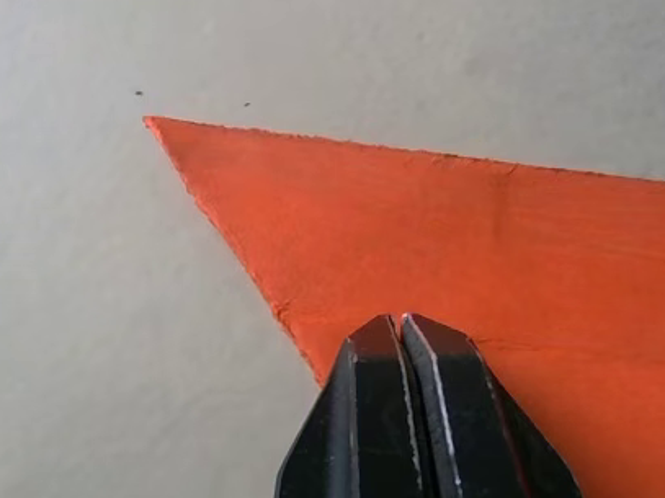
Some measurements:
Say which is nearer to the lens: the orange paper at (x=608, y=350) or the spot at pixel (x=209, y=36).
The orange paper at (x=608, y=350).

